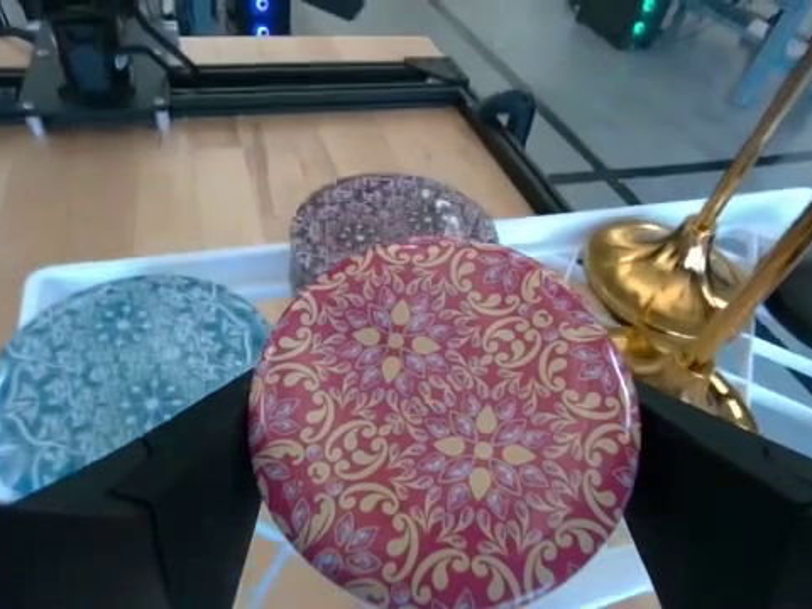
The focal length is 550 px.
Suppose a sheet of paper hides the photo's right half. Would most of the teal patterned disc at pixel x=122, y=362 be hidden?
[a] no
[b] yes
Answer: a
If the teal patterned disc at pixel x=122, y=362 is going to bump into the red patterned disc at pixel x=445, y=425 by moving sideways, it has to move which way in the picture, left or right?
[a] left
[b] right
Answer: b
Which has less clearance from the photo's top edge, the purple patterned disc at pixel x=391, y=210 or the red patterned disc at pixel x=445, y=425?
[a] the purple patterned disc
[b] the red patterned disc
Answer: a
